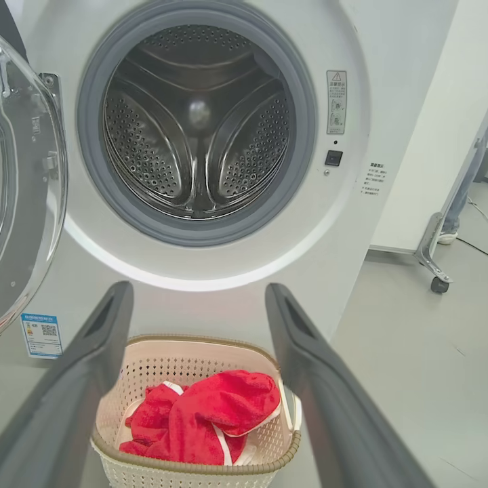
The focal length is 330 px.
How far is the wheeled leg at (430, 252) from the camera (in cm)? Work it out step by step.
Real size ≈ 23.9 cm
Opposite edges: (427, 226), (437, 293)
Size in the image = √((437 − 427)² + (293 − 226)²) = 68 px
Depth = focal length × real size ÷ size in the image = 330 × 23.9 ÷ 68 = 116.0 cm
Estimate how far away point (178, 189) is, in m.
0.860
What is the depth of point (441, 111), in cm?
94.6
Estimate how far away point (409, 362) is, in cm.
79.4
